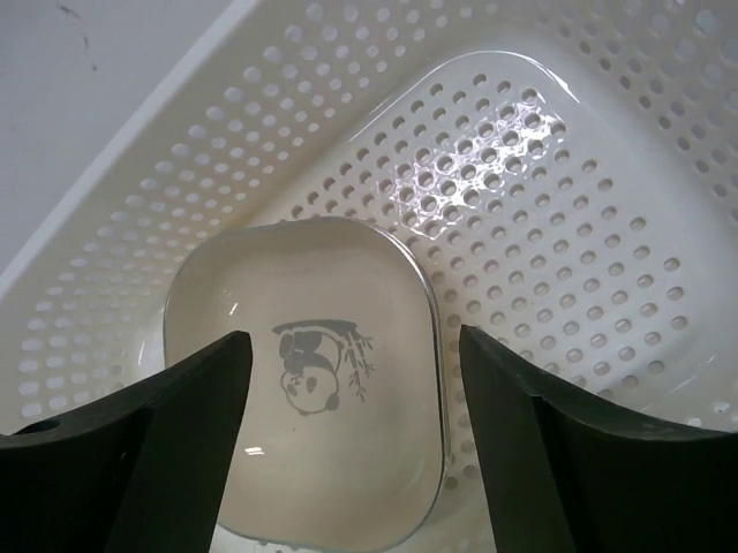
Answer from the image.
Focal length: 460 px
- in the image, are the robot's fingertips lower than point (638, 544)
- No
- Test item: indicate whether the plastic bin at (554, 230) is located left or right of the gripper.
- Right
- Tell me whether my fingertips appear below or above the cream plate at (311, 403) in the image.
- Above
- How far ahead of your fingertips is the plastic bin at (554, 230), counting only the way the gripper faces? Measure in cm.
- 6.4 cm
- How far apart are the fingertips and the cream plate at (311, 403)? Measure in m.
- 0.100 m
